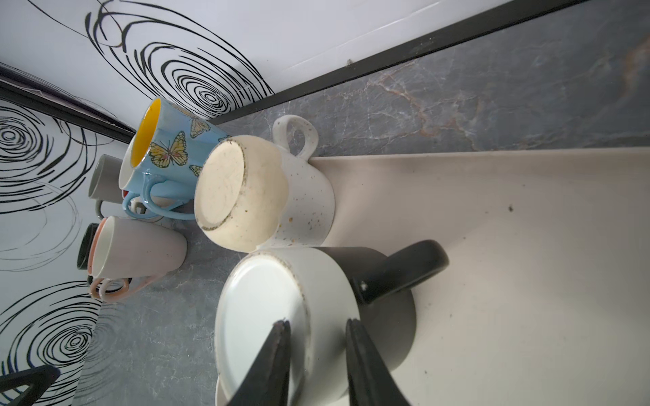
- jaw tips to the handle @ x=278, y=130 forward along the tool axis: 15 cm
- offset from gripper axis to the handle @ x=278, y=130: 3 cm to the left and 5 cm up
